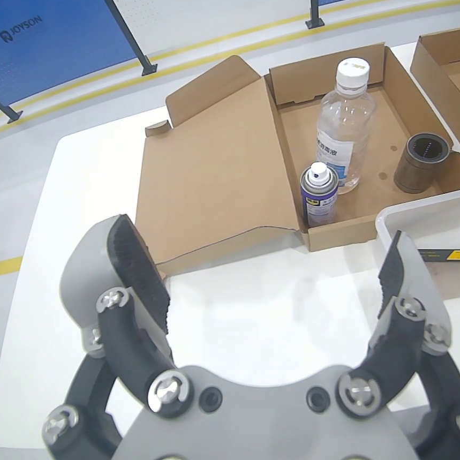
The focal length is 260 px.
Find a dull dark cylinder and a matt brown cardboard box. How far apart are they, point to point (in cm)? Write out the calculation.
Dull dark cylinder: pixel (425, 153), depth: about 33.8 cm
Matt brown cardboard box: pixel (220, 188), depth: about 38.3 cm
Offset across the image: about 28.5 cm
Depth offset = 38.3 - 33.8 = 4.5 cm
Total distance = sqrt(offset across the image^2 + depth offset^2) = sqrt(28.5^2 + 4.5^2) = 28.9 cm
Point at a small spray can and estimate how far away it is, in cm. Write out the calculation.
Location: (318, 180)
Edge pixels: (301, 194), (337, 194)
Size in the image = 337 - 301 = 36 px
Physical size: about 4.1 cm
Distance from the camera = focal length * physical size / size in the image = 260 * 4.1 / 36 = 29.6 cm
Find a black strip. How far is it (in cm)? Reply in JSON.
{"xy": [149, 68], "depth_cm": 225.8}
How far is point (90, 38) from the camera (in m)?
2.017
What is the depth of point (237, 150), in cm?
40.0
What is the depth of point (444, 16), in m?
1.868
